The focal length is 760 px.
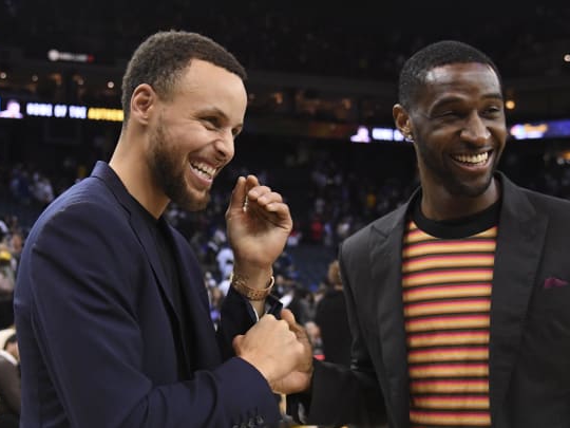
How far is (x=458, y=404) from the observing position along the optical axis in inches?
80.0

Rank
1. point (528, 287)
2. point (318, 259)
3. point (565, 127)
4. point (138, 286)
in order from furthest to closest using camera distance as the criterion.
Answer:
point (565, 127) → point (318, 259) → point (528, 287) → point (138, 286)

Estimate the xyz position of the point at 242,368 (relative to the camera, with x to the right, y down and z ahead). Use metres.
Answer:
(-0.09, 0.34, 1.68)

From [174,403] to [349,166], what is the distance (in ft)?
103

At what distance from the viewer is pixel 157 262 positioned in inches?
68.7

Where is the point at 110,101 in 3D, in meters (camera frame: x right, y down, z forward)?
(-6.03, -3.87, 26.42)

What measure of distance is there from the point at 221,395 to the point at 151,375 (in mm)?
168

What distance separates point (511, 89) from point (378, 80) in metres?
5.47

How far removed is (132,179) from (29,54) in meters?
26.1

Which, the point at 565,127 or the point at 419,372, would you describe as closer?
the point at 419,372

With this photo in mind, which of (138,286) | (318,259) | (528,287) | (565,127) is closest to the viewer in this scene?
(138,286)

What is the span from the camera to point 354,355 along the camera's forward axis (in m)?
2.39

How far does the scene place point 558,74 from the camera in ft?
97.5

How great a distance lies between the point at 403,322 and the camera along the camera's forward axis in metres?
2.14

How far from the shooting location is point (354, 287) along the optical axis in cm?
235

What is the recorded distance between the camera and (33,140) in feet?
89.6

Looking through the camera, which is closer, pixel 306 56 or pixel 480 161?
pixel 480 161

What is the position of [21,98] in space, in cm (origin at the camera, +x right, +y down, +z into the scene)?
(-859, -376, 2510)

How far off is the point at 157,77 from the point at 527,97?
32.0m

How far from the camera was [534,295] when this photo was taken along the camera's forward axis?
198 centimetres

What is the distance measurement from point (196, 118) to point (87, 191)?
1.03 ft

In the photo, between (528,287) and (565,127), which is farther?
(565,127)

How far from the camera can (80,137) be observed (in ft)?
90.8
